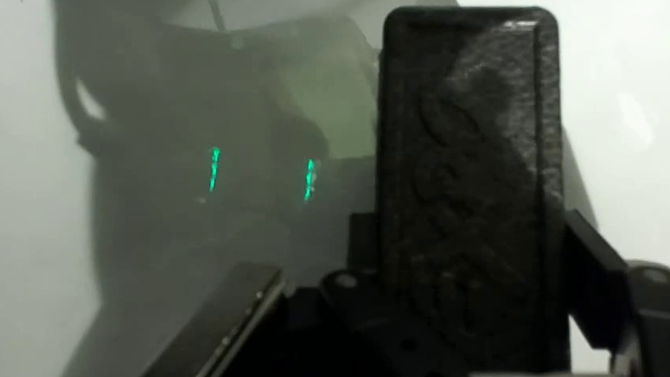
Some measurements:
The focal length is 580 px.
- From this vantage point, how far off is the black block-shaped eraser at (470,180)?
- 14.4 cm
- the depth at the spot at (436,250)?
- 14.0 cm
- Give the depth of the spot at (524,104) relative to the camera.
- 14.8 cm
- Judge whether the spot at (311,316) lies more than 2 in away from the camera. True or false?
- True
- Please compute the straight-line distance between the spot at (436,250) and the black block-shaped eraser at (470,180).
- 2.0 cm
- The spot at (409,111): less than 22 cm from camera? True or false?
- True
